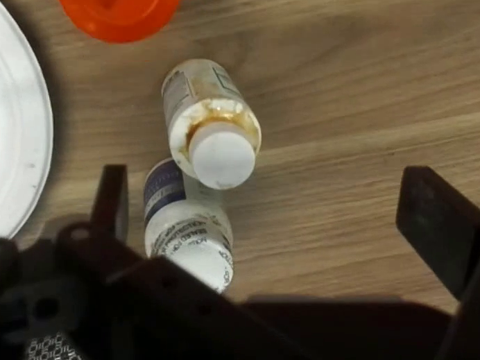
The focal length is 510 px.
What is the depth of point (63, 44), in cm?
28.6
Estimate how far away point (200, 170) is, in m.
0.211
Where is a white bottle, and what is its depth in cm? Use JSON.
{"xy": [214, 135], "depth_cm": 20.6}
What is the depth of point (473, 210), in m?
0.128
